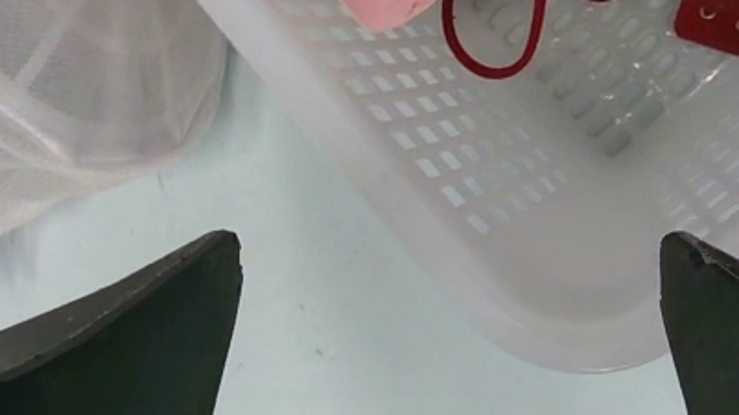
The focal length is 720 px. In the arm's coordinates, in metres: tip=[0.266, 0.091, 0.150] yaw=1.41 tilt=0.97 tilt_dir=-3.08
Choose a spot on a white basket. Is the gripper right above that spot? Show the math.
White basket: at (537, 189)
Where the gripper would land: (504, 235)
Offset right in the picture: about -0.001 m
Offset up in the picture: about 0.013 m
Picture right, in the arm's axes = (cos(yaw), sin(yaw)) = (cos(1.41), sin(1.41)) = (0.160, 0.987)
Picture up, in the arm's axes = (-sin(yaw), cos(yaw)) = (-0.987, 0.160)
Move = offset right * picture right + offset up * picture up = -0.001 * (0.160, 0.987) + 0.013 * (-0.987, 0.160) = (-0.013, 0.001) m
Target = tip + move = (0.266, 0.091) + (-0.013, 0.001) = (0.253, 0.092) m
Length of the move = sqrt((-0.013)^2 + 0.001^2) = 0.013 m
Lined up (within 0.02 m)? 0.013 < 0.02, so yes
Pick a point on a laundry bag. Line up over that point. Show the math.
Laundry bag: at (35, 59)
Where the gripper would land: (504, 235)
Offset right in the picture: about -0.141 m
Offset up in the picture: about 0.053 m
Picture right, in the arm's axes = (cos(yaw), sin(yaw)) = (cos(1.41), sin(1.41)) = (0.160, 0.987)
Picture up, in the arm's axes = (-sin(yaw), cos(yaw)) = (-0.987, 0.160)
Move = offset right * picture right + offset up * picture up = -0.141 * (0.160, 0.987) + 0.053 * (-0.987, 0.160) = (-0.075, -0.131) m
Target = tip + move = (0.266, 0.091) + (-0.075, -0.131) = (0.191, -0.040) m
Length of the move = sqrt((-0.075)^2 + (-0.131)^2) = 0.151 m
Lined up to begin with (within 0.02 m)? 0.151 >= 0.02, so no
